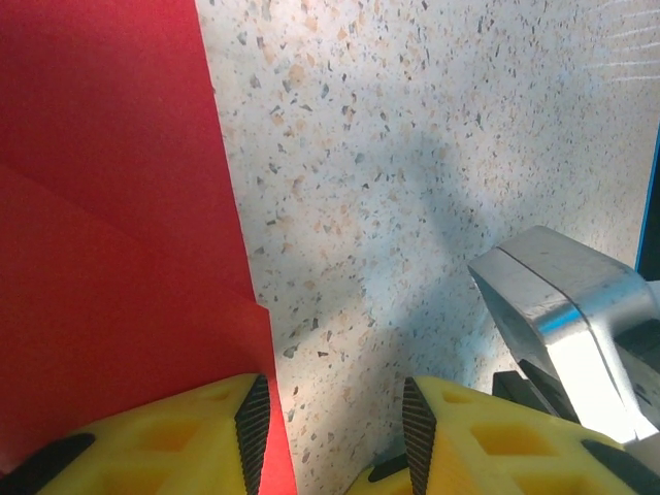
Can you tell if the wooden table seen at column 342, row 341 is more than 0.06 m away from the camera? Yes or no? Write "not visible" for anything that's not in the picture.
not visible
